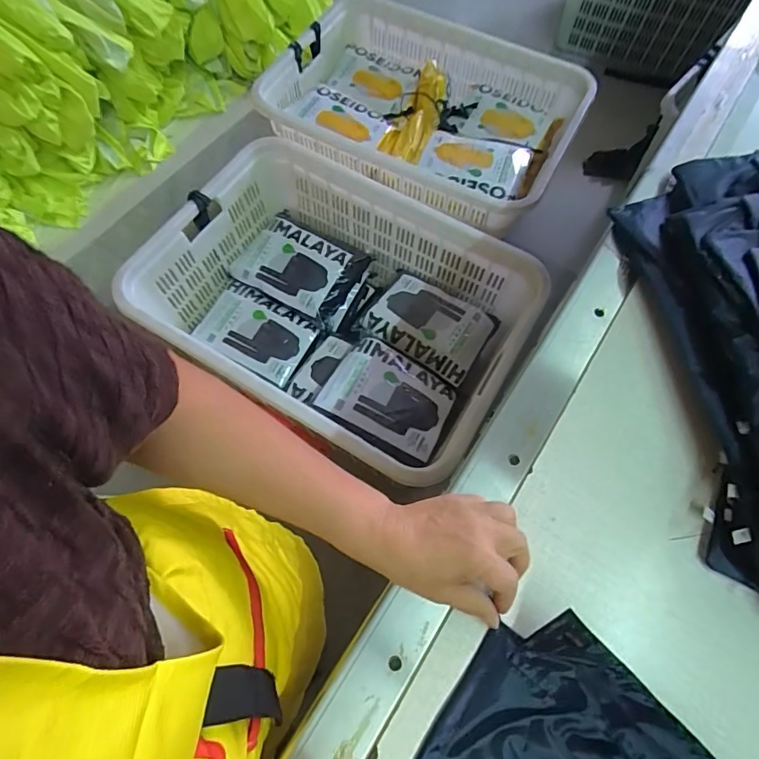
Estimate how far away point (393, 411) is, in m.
1.034
